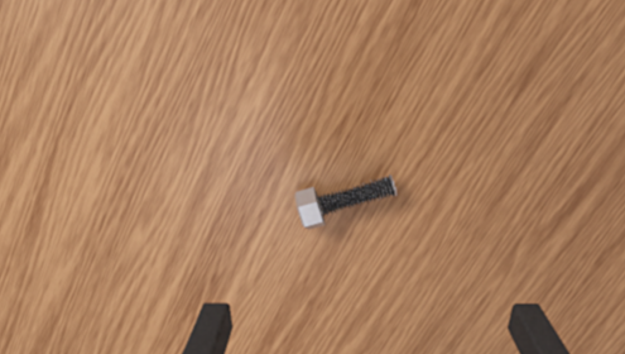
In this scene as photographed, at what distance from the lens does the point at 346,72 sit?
229 mm

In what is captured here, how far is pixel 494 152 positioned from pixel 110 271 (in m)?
0.219

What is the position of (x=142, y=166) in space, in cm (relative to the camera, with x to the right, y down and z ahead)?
(-8.7, -0.5, 24.2)

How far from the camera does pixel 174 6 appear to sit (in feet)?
0.735

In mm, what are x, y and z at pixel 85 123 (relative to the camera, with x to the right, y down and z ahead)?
(-112, -26, 237)

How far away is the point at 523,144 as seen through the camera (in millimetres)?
237

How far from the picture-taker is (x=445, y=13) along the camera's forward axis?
0.729 ft

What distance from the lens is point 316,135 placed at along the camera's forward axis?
9.34 inches

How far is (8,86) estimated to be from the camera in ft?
0.767

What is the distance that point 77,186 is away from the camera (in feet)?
0.805

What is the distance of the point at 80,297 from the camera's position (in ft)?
0.857
